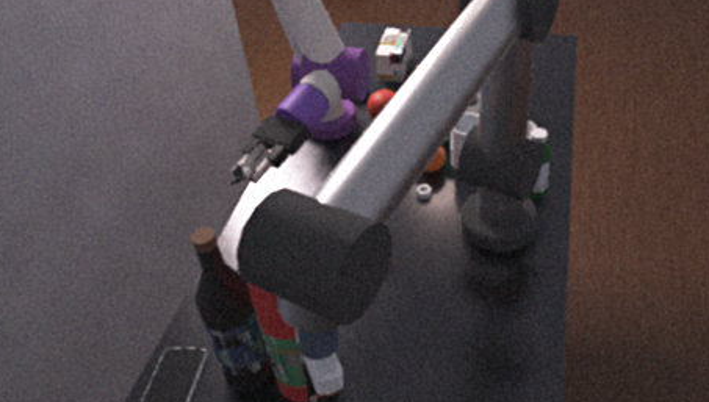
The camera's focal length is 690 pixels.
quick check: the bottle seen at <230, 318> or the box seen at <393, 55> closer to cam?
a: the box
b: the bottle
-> b
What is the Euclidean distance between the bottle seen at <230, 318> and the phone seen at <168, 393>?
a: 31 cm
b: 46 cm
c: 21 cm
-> c
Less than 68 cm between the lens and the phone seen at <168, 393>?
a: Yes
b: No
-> b
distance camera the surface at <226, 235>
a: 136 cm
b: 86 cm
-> a
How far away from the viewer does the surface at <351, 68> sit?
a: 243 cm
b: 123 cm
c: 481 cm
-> b
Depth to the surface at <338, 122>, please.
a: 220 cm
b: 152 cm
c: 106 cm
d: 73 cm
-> b
